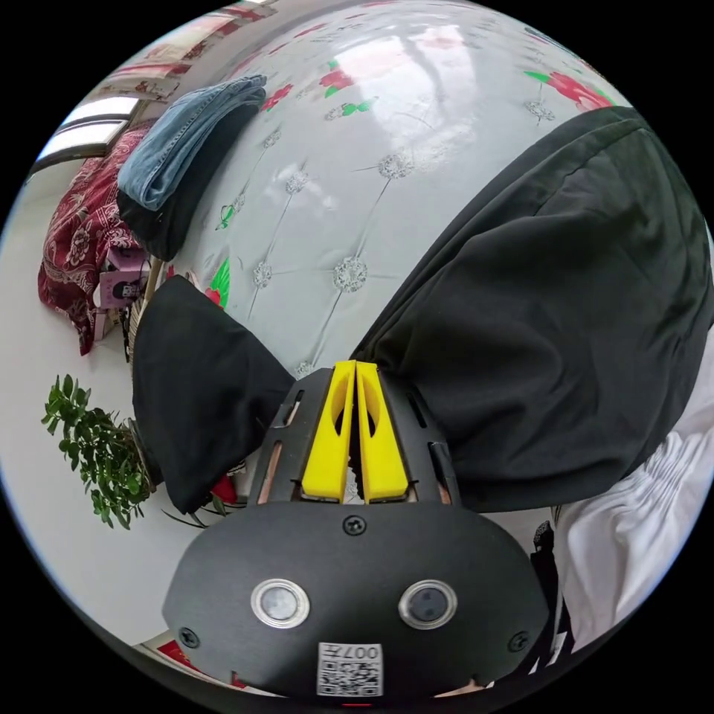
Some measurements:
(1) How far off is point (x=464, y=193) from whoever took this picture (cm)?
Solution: Approximately 10 centimetres
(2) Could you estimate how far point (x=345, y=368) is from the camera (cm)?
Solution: Approximately 11 centimetres
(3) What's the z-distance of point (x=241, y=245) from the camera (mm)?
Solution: Approximately 186 millimetres
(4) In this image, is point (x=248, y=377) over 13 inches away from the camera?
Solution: No
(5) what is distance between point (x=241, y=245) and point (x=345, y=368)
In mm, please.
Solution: Approximately 193 millimetres
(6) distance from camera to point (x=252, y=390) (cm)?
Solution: Approximately 15 centimetres
